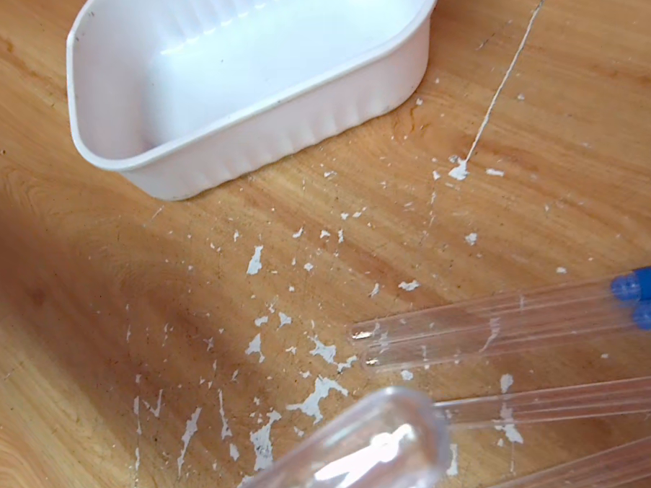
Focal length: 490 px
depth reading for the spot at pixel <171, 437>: 28.7cm
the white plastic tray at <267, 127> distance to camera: 30.6cm
